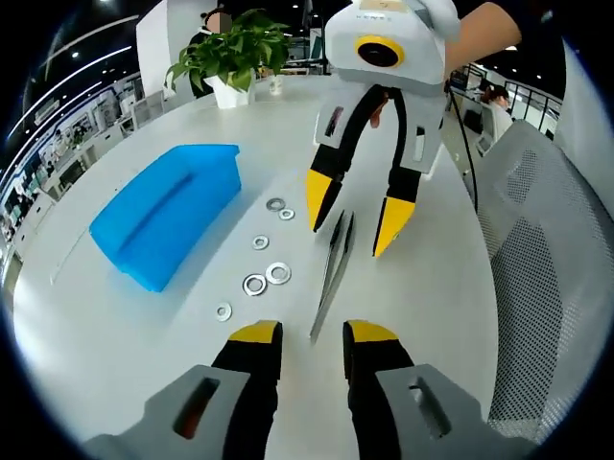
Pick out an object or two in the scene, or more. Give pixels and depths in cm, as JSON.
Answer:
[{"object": "washers", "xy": [279, 273], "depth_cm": 15.3}, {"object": "tweezers", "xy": [333, 264], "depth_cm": 16.0}]

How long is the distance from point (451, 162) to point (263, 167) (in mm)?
328

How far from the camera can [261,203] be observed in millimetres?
208

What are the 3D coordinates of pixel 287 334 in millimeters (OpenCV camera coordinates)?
(-16, 69, 121)

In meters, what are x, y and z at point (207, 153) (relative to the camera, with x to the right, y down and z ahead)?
(-0.124, -0.093, 0.208)

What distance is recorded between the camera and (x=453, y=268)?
152 millimetres

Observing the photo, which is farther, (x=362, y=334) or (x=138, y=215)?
(x=138, y=215)

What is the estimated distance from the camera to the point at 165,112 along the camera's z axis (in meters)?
1.619

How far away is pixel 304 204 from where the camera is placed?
0.677 ft

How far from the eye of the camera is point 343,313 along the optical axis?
132 millimetres

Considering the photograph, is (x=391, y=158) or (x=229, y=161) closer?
(x=229, y=161)

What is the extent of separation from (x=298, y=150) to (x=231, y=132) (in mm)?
183

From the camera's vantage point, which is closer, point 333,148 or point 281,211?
point 333,148

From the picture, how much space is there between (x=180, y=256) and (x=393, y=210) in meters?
0.179

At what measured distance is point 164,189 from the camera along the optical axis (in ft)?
0.703

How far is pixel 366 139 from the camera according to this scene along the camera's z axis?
0.327m

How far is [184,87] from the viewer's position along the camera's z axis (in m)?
1.902

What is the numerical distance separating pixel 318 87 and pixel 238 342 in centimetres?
97.6
